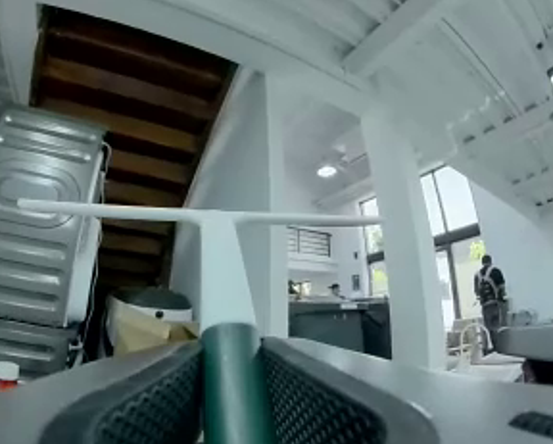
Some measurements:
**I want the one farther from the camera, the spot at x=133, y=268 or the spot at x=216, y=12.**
the spot at x=133, y=268

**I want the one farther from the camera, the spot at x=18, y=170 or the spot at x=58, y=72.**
the spot at x=58, y=72

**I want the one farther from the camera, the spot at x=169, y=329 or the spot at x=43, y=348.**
the spot at x=169, y=329

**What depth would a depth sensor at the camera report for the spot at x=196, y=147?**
2.02m

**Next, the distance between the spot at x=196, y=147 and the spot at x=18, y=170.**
1.32m

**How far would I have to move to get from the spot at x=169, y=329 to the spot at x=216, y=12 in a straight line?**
1.59m

